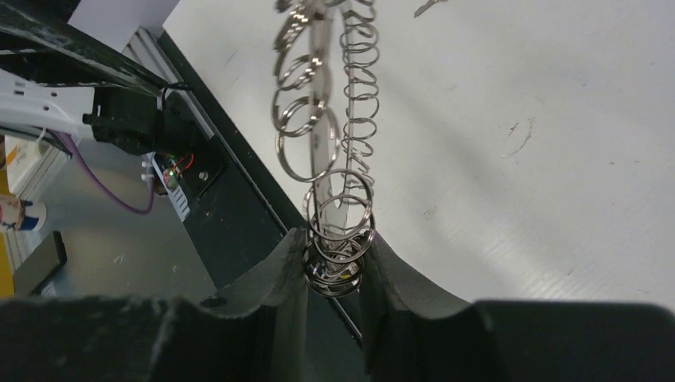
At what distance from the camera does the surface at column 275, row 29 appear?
50.4 cm
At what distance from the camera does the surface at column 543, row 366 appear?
2.9 cm
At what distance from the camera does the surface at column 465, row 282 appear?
33.2 cm
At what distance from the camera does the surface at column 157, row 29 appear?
68.1 cm
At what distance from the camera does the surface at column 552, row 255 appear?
30.3 cm
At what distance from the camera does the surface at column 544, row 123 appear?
32.5 cm
